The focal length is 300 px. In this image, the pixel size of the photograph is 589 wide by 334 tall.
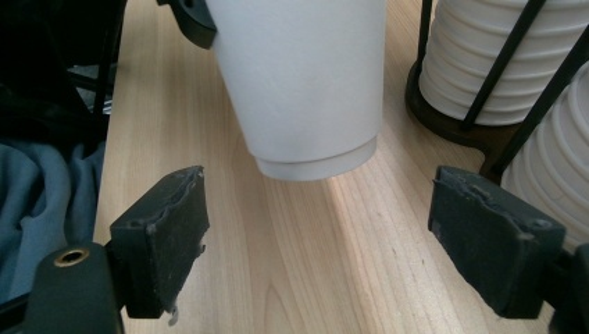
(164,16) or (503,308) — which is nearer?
(503,308)

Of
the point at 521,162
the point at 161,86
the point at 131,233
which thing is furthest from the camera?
the point at 161,86

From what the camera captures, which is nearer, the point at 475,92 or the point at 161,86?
the point at 475,92

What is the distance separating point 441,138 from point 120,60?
0.346 m

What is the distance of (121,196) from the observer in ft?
0.799

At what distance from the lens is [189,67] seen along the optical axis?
0.318 meters

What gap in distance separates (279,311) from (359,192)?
93mm

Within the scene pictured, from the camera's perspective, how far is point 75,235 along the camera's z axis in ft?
0.723

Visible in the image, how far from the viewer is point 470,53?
174mm

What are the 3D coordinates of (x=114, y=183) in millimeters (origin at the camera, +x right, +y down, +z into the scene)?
(-151, 14, 252)

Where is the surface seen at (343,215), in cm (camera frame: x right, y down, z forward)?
(3.4, 3.3, 20.6)

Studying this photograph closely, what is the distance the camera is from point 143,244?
6.4 cm

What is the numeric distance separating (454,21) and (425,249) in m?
0.136

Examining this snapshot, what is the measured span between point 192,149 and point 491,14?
0.735 ft

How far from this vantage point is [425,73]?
0.724 ft

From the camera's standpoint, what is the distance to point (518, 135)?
166 mm

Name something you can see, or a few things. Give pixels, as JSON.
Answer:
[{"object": "cup", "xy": [306, 84]}]

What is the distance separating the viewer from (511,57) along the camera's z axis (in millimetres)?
162
